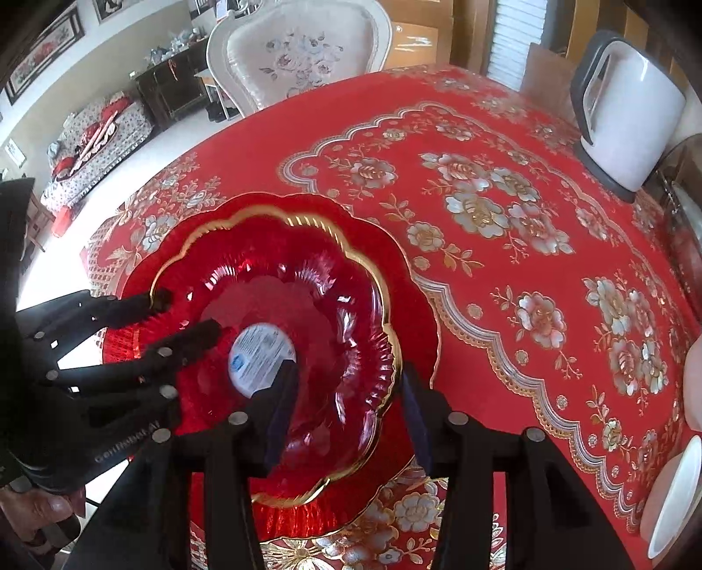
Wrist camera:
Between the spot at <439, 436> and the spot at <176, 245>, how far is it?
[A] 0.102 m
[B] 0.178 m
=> B
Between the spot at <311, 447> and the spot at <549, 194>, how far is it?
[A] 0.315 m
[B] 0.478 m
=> A
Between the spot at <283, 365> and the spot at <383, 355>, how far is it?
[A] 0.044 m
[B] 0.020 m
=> A
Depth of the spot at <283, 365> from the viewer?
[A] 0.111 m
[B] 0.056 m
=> A
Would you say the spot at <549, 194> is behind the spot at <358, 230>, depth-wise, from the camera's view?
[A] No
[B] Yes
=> B
